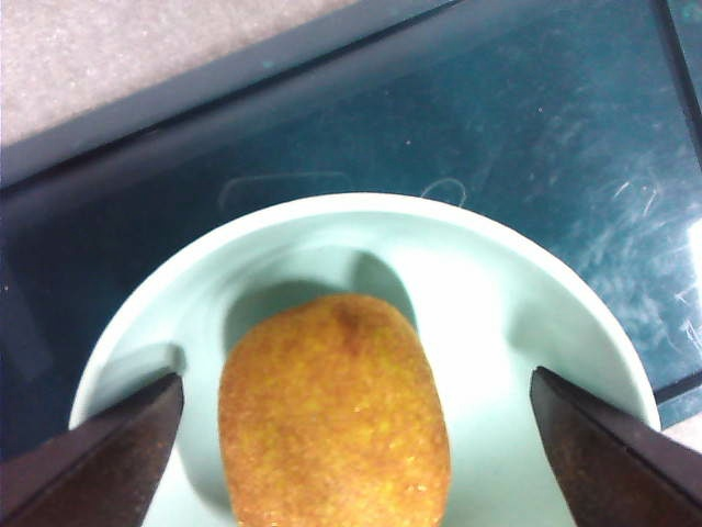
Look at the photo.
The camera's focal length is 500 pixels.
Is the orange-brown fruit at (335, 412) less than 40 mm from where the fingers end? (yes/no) Yes.
